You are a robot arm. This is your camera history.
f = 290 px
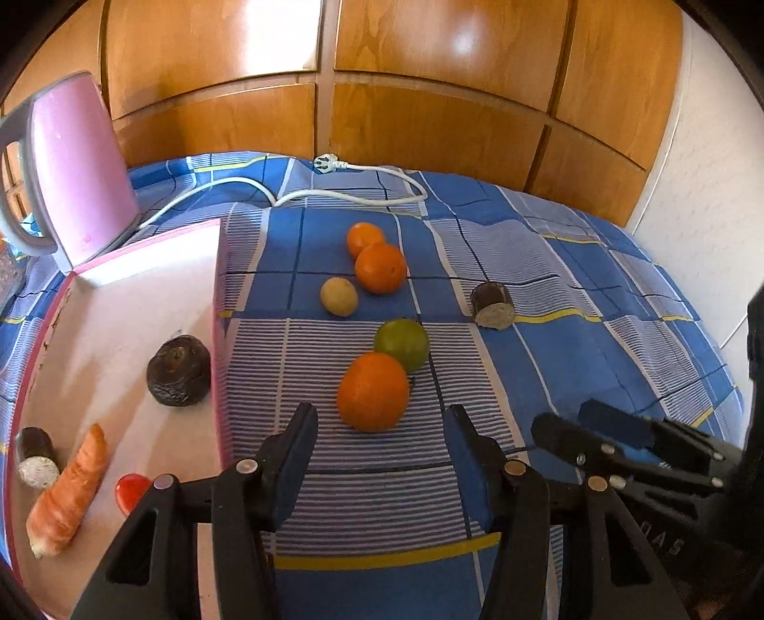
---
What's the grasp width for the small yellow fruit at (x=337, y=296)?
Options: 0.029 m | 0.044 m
0.029 m
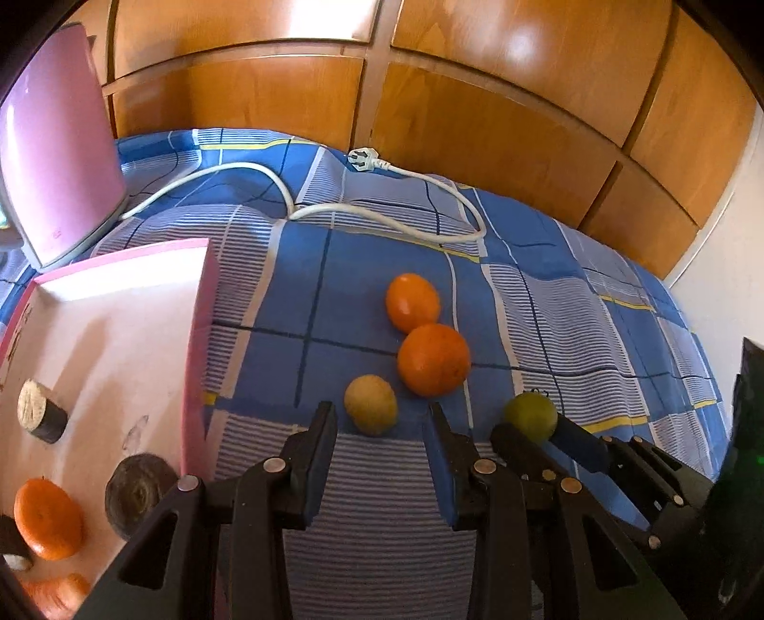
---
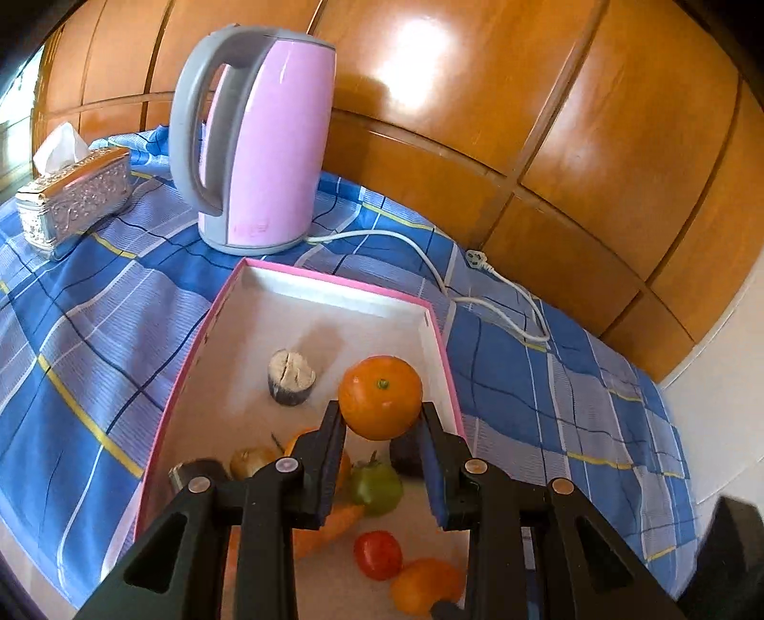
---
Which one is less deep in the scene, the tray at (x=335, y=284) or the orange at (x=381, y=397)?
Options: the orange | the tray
the orange
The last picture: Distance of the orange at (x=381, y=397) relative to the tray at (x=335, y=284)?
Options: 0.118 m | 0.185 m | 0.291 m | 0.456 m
0.185 m
